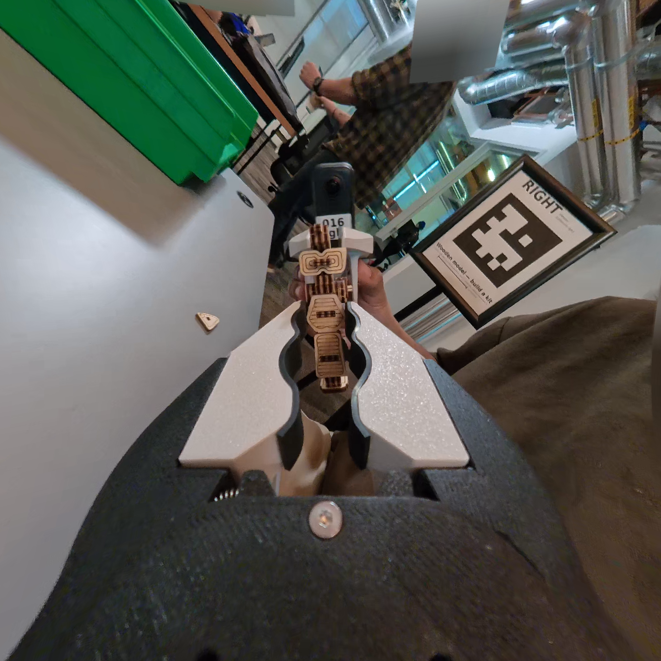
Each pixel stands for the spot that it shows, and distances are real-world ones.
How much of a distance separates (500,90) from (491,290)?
351.5cm

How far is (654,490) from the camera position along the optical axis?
0.155 m

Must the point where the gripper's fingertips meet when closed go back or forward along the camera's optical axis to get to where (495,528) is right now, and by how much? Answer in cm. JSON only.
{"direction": "back", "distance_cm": 10.0}

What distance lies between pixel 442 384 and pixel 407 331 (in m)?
3.253

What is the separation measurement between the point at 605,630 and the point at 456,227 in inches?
28.37

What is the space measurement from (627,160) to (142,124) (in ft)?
10.407

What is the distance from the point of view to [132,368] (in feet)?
0.514

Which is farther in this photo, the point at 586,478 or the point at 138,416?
the point at 586,478

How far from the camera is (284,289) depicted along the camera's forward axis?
7.053 ft

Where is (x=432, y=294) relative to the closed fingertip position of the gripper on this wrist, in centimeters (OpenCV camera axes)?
(25.4, -7.5, 54.0)

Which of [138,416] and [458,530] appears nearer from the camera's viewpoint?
[458,530]

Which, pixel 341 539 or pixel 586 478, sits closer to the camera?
pixel 341 539

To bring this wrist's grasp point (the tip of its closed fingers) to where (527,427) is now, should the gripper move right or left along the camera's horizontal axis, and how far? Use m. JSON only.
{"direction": "right", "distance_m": 0.157}

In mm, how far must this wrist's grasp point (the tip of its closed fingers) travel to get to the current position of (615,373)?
244

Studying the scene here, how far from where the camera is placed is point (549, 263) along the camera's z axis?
58.3 centimetres

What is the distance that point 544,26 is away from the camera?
1933mm

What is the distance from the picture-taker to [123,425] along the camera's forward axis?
0.137 meters

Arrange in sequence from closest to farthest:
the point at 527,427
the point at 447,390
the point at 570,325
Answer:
the point at 447,390 → the point at 527,427 → the point at 570,325

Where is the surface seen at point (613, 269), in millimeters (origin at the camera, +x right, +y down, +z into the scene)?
(2282, -496, 2238)

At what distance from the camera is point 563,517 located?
167 mm

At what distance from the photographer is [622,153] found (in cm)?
203.5

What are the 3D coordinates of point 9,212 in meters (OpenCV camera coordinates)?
(-0.177, -0.065, 0.153)

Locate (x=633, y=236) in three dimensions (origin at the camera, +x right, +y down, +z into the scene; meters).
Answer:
(2.491, -0.773, 2.276)

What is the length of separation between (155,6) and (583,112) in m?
2.950

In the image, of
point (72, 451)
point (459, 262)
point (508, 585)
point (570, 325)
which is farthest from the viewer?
point (459, 262)

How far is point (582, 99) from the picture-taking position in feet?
6.544
